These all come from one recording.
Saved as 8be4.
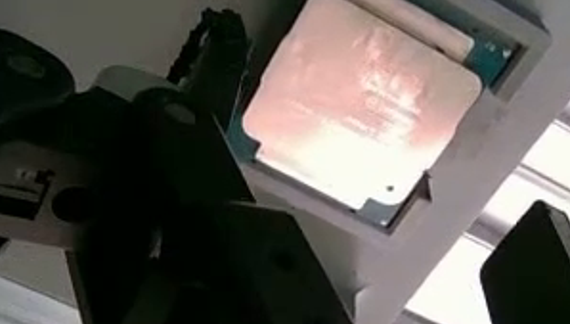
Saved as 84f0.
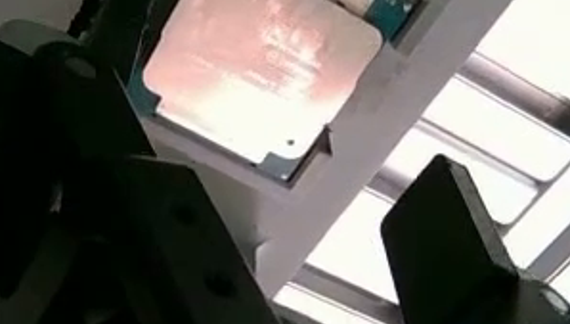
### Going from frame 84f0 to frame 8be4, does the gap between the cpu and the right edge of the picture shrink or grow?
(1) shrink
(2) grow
(1)

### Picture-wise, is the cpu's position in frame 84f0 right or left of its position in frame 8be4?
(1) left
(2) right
(1)

